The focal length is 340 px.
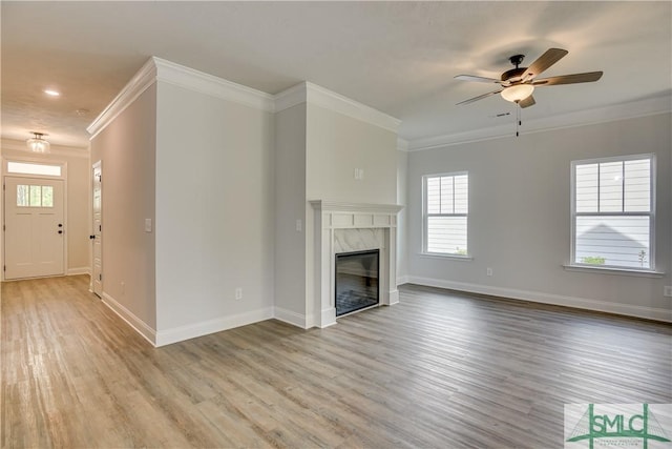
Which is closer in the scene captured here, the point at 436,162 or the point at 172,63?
the point at 172,63

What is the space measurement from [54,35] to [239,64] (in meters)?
1.47

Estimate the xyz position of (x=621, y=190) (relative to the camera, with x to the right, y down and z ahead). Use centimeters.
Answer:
(384, -45, 457)

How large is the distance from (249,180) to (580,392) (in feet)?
12.0

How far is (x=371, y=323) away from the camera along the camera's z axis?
4086 millimetres

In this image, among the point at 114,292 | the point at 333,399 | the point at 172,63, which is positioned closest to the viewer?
the point at 333,399

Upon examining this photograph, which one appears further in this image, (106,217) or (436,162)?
(436,162)

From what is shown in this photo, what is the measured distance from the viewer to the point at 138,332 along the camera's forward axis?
366 centimetres

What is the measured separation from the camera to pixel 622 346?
132 inches

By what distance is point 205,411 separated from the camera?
221 centimetres

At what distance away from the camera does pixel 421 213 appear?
21.0ft

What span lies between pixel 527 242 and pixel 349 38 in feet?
13.7

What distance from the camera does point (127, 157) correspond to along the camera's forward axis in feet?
13.0

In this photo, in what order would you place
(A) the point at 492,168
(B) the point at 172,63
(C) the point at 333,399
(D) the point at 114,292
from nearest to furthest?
(C) the point at 333,399, (B) the point at 172,63, (D) the point at 114,292, (A) the point at 492,168

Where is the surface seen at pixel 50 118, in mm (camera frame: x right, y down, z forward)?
(-4240, -1577, 5043)

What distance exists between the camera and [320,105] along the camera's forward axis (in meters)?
4.03

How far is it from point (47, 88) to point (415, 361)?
4943 mm

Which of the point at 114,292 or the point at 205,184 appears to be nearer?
the point at 205,184

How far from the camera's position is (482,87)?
392cm

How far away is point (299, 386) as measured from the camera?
2539mm

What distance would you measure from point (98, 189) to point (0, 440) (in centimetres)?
413

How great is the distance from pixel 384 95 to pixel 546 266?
11.5ft

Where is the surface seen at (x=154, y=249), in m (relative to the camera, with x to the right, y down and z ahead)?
(-1.77, 0.25, 3.32)
